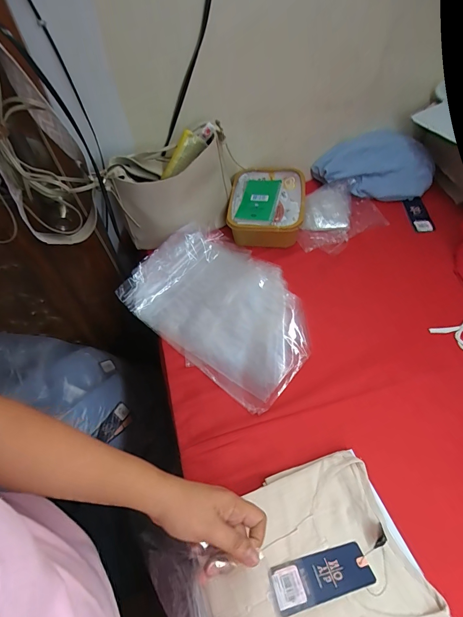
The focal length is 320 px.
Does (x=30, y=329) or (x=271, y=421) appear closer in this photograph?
(x=271, y=421)

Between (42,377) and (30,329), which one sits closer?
(42,377)

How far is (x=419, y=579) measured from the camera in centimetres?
38.5

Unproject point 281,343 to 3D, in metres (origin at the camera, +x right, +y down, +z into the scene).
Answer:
(0.090, 0.065, 0.585)

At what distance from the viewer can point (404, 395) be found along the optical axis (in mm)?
542

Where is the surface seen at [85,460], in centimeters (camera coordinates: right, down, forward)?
(-16.1, 16.8, 35.0)

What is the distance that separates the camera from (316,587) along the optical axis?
372 mm

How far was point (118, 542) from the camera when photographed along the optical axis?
100.9cm

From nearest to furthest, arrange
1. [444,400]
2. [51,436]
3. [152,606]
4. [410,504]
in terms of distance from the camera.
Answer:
[51,436] < [410,504] < [444,400] < [152,606]

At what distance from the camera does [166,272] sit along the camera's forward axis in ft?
2.244

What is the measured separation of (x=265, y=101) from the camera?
73.5 cm

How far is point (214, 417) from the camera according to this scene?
52.6 cm

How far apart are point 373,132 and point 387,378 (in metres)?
0.600

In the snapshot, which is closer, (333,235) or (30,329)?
(333,235)

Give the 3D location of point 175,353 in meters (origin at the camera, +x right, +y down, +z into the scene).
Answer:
(-0.104, 0.084, 0.594)

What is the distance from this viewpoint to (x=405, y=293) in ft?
2.092

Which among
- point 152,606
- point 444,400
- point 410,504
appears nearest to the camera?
point 410,504

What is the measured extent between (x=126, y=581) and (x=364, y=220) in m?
1.214

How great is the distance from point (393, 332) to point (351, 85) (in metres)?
0.573

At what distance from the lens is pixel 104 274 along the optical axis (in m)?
0.829

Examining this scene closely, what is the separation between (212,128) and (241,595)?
74.2 centimetres

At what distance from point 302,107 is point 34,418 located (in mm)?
827

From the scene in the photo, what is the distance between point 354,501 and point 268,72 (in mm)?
807
